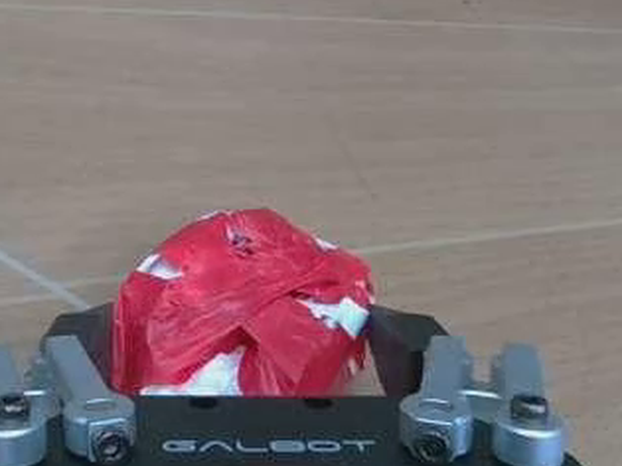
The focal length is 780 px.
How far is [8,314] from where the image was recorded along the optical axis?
0.708ft

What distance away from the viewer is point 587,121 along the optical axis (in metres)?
0.415

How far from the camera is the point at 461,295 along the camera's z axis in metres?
0.294

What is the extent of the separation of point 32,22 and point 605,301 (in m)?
0.255

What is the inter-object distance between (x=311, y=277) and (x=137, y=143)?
104mm

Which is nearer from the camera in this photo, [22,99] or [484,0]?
[22,99]

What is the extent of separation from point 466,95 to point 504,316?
13.5cm

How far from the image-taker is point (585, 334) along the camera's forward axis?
0.307 meters

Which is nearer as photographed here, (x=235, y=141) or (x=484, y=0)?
(x=235, y=141)

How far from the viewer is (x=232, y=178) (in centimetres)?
28.8

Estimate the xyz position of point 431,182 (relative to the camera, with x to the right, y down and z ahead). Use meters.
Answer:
(0.049, -0.022, 0.331)

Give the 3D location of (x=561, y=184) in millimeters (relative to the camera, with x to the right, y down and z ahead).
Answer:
(112, -23, 366)

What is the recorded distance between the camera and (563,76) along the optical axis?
43.7 centimetres

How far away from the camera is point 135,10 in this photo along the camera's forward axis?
33.2 cm

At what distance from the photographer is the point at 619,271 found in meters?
0.340

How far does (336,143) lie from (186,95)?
0.066 meters

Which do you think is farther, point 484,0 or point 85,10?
point 484,0
